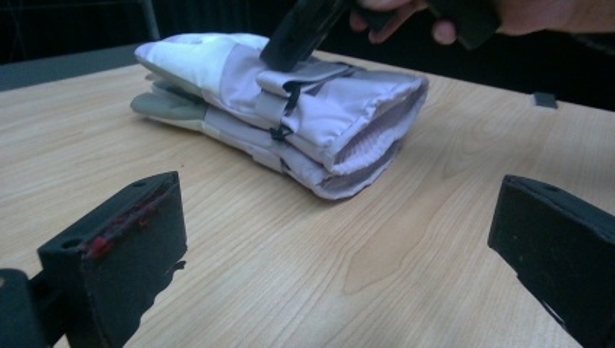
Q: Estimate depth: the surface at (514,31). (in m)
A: 0.195 metres
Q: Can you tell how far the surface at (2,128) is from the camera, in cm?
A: 29.5 centimetres
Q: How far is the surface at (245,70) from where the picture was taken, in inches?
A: 9.2 inches
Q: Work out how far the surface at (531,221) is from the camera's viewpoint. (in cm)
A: 7.8 centimetres
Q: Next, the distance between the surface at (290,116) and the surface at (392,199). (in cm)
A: 8.6 centimetres
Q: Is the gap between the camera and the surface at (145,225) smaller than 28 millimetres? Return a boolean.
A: false
